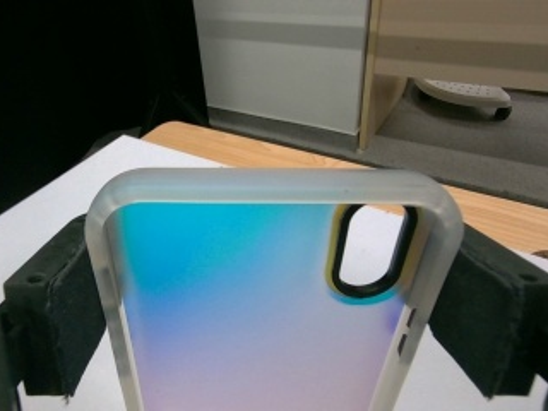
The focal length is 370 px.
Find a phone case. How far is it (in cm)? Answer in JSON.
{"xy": [245, 331], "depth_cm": 8.3}
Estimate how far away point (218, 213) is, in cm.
6.9
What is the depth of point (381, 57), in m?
1.299
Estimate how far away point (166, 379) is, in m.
0.088
